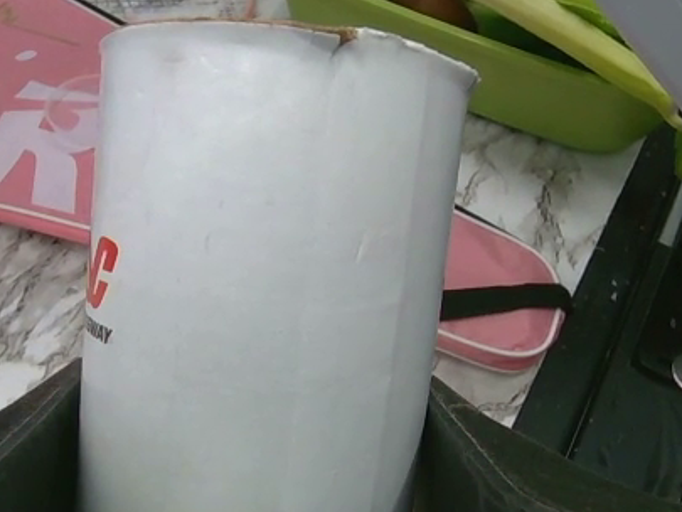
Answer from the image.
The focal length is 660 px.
The spot at pixel (125,253) appears at a camera distance of 89mm.
The range from the camera to the spot at pixel (287,248) is 86mm.
The spot at pixel (516,401) appears at a camera distance of 400mm.
